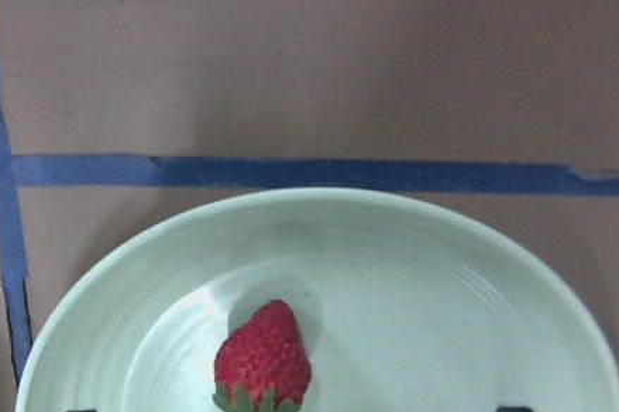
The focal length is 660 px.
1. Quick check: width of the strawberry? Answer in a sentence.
Side to side, the width of the strawberry is about 0.033 metres.
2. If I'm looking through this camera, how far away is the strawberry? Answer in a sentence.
The distance between the lens and the strawberry is 0.193 metres.
